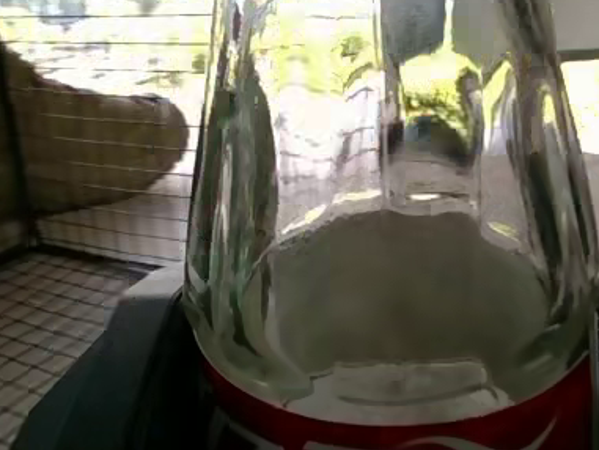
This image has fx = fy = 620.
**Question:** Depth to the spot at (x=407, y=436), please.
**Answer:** The camera is separated from the spot at (x=407, y=436) by 5.9 cm.

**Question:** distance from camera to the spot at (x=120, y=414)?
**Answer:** The estimated depth of the spot at (x=120, y=414) from the camera is 6.1 cm.

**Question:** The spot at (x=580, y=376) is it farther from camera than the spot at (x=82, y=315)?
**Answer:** no

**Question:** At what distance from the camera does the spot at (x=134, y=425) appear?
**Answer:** Looking through the camera, the spot at (x=134, y=425) is about 6.1 cm away.

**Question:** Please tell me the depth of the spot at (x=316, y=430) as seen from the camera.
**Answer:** The camera sees the spot at (x=316, y=430) at a depth of 6.1 cm.

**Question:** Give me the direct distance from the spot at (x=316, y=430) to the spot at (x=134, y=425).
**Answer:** Measured in 3D, the distance from the spot at (x=316, y=430) to the spot at (x=134, y=425) is 1.8 cm.

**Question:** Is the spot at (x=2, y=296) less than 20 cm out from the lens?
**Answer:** no

